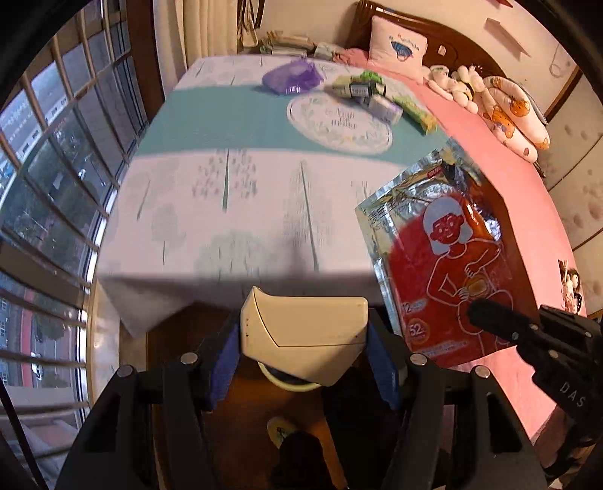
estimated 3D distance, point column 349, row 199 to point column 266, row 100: 27.0 centimeters
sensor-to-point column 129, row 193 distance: 25.5 centimeters
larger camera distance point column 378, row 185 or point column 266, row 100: point column 266, row 100
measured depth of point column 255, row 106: 36.0 centimeters
